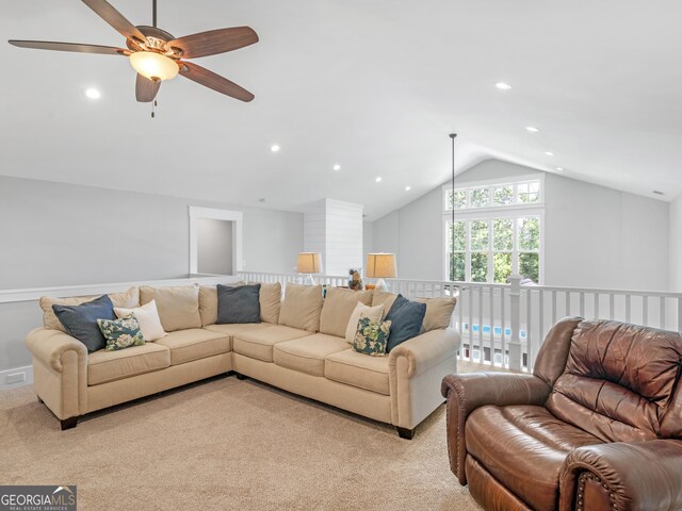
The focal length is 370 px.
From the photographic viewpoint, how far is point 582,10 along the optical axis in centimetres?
191

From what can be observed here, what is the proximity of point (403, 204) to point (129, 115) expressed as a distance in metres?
6.84

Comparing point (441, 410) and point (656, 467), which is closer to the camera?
point (656, 467)

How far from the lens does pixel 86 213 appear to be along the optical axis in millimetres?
4805

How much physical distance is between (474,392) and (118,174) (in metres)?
4.87

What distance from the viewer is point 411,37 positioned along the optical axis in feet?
9.34

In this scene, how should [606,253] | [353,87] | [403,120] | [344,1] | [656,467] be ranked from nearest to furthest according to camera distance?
[656,467] < [344,1] < [353,87] < [403,120] < [606,253]

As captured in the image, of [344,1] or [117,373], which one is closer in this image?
[344,1]

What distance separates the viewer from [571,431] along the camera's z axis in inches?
74.5

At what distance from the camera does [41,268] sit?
4.41m

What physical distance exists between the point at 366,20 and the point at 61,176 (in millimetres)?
4005

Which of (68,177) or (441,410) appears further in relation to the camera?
(68,177)

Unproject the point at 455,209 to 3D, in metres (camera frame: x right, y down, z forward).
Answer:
(2.68, -1.09, 8.68)

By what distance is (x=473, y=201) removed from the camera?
862 centimetres

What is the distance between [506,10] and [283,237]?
19.1 ft

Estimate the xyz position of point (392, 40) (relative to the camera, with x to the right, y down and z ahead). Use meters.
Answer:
(0.42, -1.75, 3.02)

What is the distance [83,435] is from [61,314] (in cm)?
104

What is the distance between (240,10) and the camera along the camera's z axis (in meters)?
2.89

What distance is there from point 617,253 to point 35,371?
8.72 metres

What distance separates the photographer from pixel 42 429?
288cm

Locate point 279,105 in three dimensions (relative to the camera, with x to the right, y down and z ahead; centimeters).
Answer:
(-73, -177, 439)

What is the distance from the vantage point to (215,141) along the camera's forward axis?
15.5 ft

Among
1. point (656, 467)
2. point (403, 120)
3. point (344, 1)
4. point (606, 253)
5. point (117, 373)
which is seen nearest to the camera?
point (656, 467)
